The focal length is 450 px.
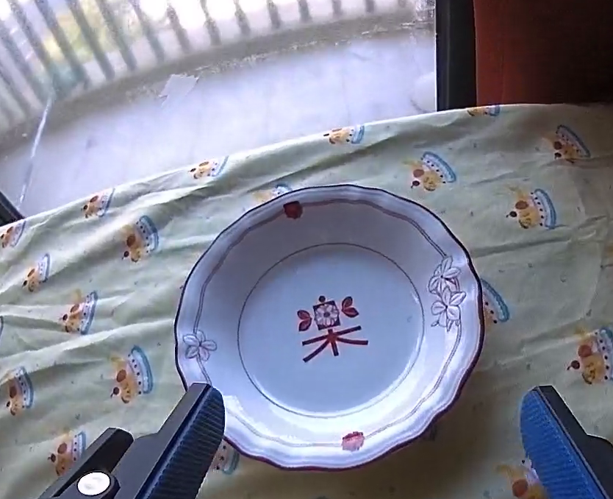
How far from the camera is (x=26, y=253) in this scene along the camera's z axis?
0.382 metres

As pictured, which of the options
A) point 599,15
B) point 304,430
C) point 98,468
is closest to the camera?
point 98,468

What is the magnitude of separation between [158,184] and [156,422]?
205mm

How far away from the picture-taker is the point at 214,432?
11.6 centimetres

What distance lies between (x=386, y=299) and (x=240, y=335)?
93 millimetres

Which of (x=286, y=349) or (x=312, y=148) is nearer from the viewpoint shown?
(x=286, y=349)

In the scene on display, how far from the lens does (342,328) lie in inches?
10.49

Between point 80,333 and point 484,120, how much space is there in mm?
361

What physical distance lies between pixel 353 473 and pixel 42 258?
1.081 feet

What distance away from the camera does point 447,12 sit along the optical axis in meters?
0.434

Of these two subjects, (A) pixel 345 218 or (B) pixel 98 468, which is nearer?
(B) pixel 98 468

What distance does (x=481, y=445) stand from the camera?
0.698ft

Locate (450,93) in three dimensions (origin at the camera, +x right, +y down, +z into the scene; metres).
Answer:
(0.175, -0.199, 0.524)

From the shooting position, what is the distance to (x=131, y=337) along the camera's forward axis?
0.303 m

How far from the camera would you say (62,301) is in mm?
339

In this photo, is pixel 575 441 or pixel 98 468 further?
pixel 98 468

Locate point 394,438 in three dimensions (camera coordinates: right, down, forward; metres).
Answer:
(0.040, 0.090, 0.200)

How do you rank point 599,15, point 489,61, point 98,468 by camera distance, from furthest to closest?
point 489,61 > point 599,15 > point 98,468

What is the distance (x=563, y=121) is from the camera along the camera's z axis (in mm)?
319

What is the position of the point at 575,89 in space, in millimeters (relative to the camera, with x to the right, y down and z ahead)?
(230, -145, 328)

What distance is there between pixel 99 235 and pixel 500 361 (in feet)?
1.075

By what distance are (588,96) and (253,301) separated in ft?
1.082

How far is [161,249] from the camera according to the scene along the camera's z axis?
0.341m
